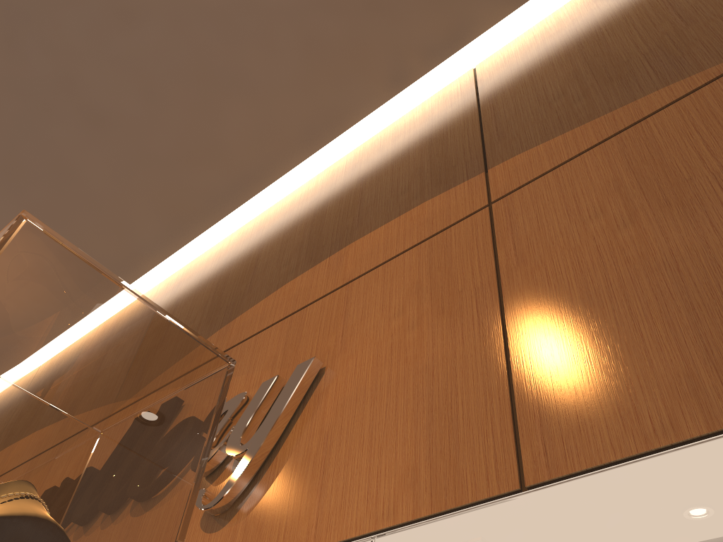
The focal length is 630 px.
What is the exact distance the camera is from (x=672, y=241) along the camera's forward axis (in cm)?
109

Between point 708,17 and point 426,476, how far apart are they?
118cm

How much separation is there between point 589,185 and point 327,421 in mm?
772

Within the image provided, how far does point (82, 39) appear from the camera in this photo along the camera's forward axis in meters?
2.08

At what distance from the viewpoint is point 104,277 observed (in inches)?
36.2

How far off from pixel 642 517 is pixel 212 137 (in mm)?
1909

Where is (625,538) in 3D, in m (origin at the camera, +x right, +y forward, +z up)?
(0.35, 0.84, -0.36)

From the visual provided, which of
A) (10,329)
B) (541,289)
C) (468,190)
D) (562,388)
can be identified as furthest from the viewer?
(468,190)

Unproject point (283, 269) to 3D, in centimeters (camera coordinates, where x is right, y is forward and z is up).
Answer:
(-26, 209, 0)

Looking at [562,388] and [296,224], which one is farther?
[296,224]

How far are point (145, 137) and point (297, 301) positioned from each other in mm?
950

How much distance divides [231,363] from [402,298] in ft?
1.91

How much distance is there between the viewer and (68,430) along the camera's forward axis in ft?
2.55

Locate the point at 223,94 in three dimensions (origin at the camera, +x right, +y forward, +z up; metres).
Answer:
(-0.48, 2.17, 0.61)

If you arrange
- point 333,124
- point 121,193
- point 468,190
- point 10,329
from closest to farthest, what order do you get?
point 10,329, point 468,190, point 333,124, point 121,193

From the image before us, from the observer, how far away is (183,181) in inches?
96.2

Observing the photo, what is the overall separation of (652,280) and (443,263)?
20.8 inches

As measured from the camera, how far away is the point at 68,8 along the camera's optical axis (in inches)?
79.1

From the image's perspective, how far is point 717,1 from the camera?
4.67 feet

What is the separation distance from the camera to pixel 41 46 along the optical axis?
2105mm

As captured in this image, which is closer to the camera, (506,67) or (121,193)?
(506,67)

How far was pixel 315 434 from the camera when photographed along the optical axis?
4.67ft
